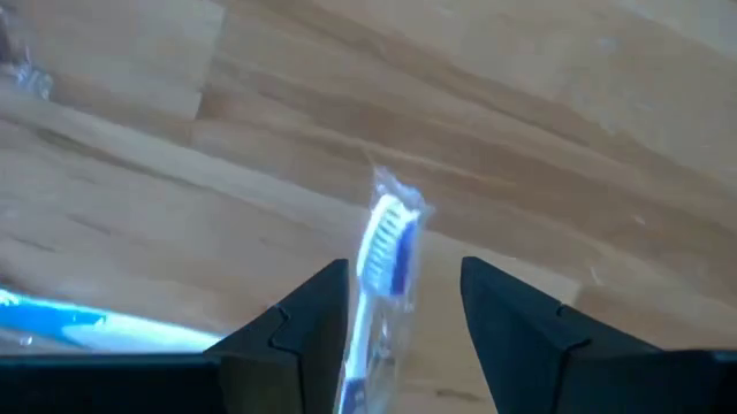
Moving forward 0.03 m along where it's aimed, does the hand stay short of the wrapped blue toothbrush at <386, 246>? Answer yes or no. No
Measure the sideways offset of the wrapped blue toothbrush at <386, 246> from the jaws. 0.007 m to the left
